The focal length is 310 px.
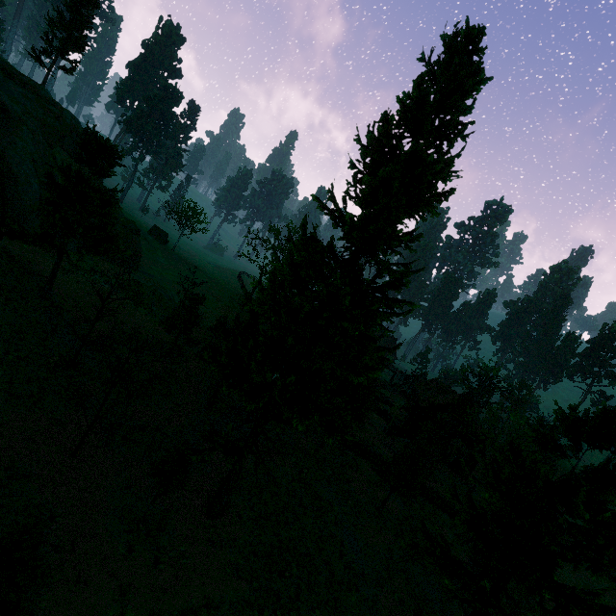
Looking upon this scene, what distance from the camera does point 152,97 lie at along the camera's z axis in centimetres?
7650

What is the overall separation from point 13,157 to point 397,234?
107 ft

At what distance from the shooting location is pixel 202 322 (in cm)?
3803

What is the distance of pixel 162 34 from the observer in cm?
7238

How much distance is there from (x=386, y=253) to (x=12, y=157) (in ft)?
106

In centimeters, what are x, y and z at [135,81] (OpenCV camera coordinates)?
(-4088, -5363, 7288)

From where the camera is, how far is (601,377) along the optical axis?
7069 cm

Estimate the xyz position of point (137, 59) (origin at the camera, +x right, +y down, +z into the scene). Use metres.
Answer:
(-38.97, -56.75, 70.25)

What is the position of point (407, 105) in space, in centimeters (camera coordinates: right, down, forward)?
(415, -843, 1282)

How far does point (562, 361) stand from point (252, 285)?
85.1 metres

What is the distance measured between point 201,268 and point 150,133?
1445 inches

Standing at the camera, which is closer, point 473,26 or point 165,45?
point 473,26

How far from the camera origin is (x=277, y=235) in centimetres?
4769

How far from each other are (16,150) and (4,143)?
0.82 meters

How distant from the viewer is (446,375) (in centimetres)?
7269

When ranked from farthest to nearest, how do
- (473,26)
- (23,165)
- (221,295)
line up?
(221,295) > (23,165) > (473,26)

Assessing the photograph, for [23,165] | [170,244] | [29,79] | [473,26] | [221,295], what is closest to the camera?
[473,26]

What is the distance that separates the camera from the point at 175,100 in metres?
72.2

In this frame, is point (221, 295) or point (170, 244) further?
point (170, 244)

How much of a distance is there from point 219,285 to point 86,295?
3308 centimetres

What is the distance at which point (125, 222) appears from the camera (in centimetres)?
3519

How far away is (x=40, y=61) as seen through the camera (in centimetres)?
3944

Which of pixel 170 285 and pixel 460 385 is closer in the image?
pixel 170 285
